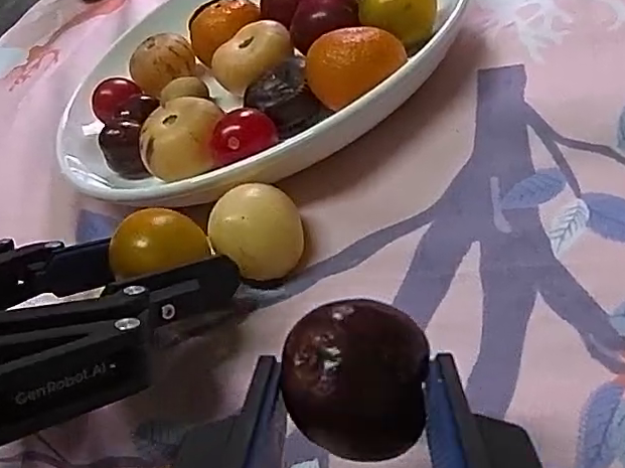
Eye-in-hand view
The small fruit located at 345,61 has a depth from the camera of 25.9 centimeters.
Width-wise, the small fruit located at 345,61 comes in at 4.4 centimeters.
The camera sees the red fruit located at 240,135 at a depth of 26.4 centimeters.
